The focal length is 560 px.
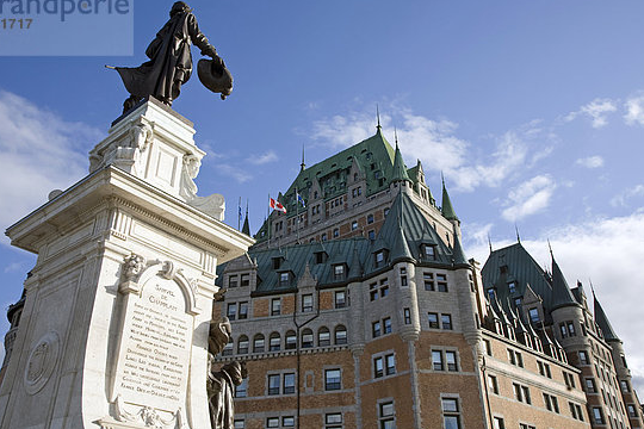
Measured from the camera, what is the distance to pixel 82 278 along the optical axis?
26.9 ft

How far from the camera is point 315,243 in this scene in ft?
171

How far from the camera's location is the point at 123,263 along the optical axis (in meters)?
8.36

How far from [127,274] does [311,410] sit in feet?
113

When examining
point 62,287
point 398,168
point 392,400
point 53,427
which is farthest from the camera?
point 398,168

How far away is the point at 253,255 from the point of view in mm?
52794

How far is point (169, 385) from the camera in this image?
8231 millimetres

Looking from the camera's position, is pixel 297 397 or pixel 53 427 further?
pixel 297 397

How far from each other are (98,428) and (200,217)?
363 centimetres

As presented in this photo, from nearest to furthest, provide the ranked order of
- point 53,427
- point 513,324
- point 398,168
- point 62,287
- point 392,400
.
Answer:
point 53,427 → point 62,287 → point 392,400 → point 513,324 → point 398,168

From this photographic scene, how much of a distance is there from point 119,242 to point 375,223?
60206 mm

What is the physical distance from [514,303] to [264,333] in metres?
33.7

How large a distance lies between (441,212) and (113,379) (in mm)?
72799

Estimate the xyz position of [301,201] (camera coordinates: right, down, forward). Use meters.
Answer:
(-2.95, -1.77, 79.50)

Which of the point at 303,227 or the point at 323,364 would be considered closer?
the point at 323,364

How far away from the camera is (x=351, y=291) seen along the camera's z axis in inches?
1717

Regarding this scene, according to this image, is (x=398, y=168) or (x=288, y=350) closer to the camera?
(x=288, y=350)

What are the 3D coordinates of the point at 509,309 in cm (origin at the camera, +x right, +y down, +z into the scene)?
(1866, 942, 5648)

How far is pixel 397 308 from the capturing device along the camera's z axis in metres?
40.1

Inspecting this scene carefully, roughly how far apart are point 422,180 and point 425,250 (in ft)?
107

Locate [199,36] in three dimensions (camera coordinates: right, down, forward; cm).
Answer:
(-255, -372, 1166)

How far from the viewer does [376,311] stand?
41757 mm

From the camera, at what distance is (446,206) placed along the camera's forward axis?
3101 inches
